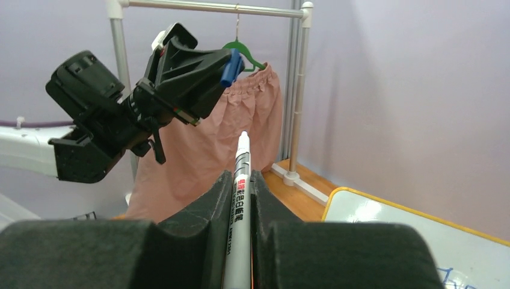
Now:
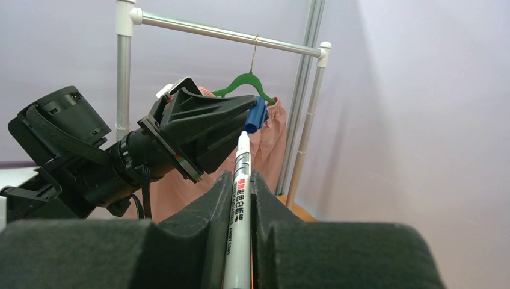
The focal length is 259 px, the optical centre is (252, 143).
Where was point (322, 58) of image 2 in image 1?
[305, 18]
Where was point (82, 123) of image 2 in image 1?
moved
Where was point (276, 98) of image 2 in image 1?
[266, 63]
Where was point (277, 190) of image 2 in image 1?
[279, 154]
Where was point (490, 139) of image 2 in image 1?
[470, 73]
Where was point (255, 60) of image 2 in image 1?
[241, 29]
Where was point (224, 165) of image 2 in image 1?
[223, 130]
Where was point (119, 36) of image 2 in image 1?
[111, 19]
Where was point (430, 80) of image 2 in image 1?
[411, 24]
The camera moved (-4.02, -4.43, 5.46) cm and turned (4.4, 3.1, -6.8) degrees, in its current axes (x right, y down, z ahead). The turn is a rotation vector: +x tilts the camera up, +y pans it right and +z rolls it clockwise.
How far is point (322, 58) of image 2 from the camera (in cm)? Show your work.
Match in image 1: (305, 18)
Lens distortion: small
Corrected for the turn = (305, 18) rotated by (-4.4, -3.1, 6.8) degrees = (302, 49)
Shift in x = 302 - 322 = -20 px
Pixels from centre = 302 - 252 = 50 px
Depth = (focal length * move right - pixels from centre * move ahead) / shift = (259 * (-4.02) - 50 * 5.46) / (-20) = (-1041.18 - 273) / (-20) = -1314.18 / (-20) = 65.7 cm
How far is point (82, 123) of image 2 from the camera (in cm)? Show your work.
Match in image 1: it moved, so can't triangulate
Depth: about 25.2 cm
